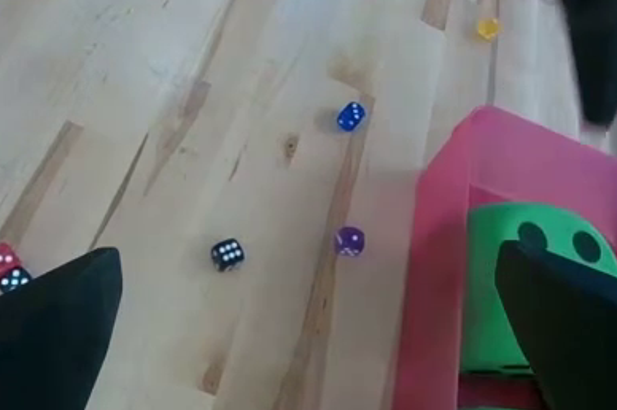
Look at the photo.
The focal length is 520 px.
Which has fewer pixel columns between it and the image's right edge: the red die located at x=0, y=259 or the black die located at x=228, y=251?
the black die
In the camera's view, which way would the black die located at x=228, y=251 need to slide to line up with the red die located at x=0, y=259: right or left?
left
Which way should the pink tray located at x=506, y=159 slide to reach the nearer side edge of the photo, right or left?
right
